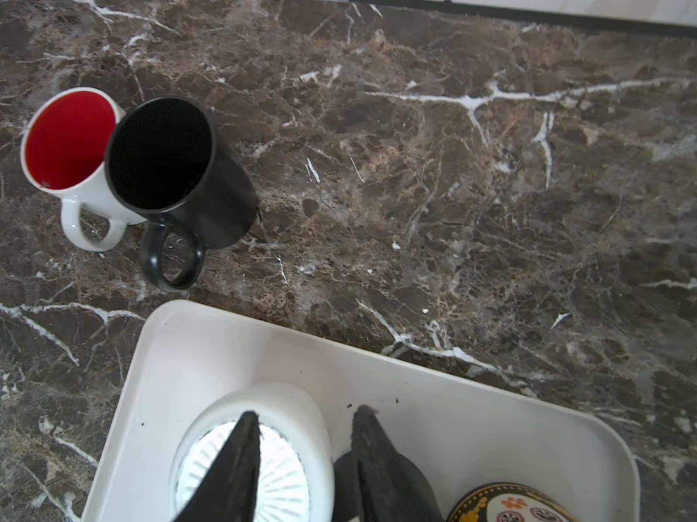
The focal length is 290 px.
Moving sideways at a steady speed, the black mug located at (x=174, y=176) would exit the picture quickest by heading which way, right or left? left
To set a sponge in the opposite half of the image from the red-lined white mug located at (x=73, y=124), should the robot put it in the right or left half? right
